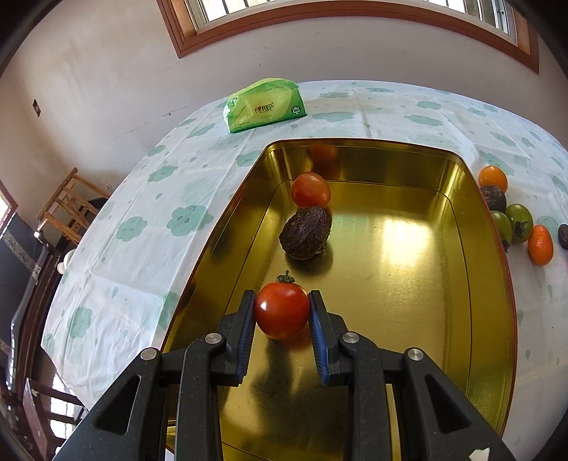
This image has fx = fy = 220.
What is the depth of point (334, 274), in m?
0.151
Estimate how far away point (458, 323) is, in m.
0.104
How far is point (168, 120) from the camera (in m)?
0.877
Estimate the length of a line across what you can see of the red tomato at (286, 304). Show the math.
Actual size ≈ 3.1 cm
Edges: (259, 327), (304, 290)
Size in pixels = sqrt((304 - 259)^2 + (327 - 290)^2) = 58 px
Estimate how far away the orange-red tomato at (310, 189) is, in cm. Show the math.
Actual size ≈ 3.2 cm
Edges: (290, 190), (329, 189)
Size in pixels = sqrt((329 - 290)^2 + (190 - 189)^2) = 39 px
Distance = focal length * actual size / size in pixels = 220 * 3.2 / 39 = 18.1 cm
